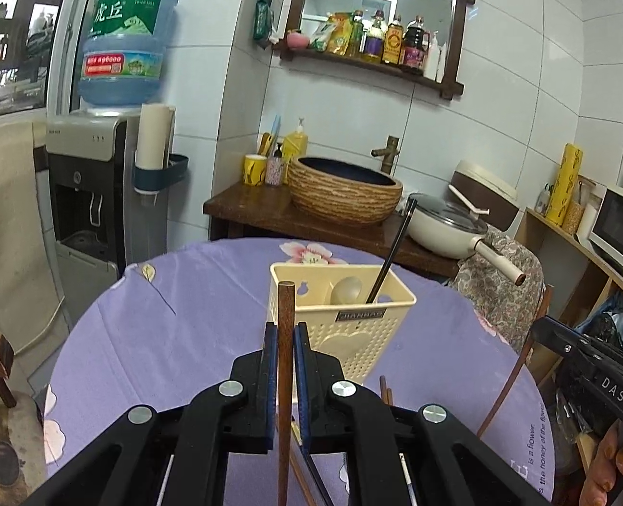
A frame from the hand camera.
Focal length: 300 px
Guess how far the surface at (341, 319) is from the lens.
263 mm.
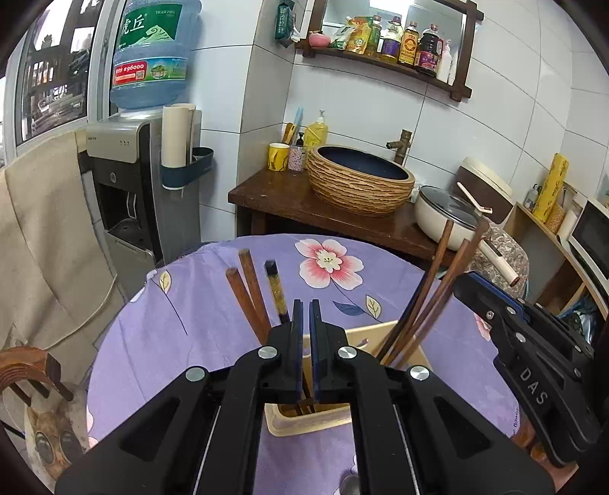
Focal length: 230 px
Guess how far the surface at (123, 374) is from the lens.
220 mm.
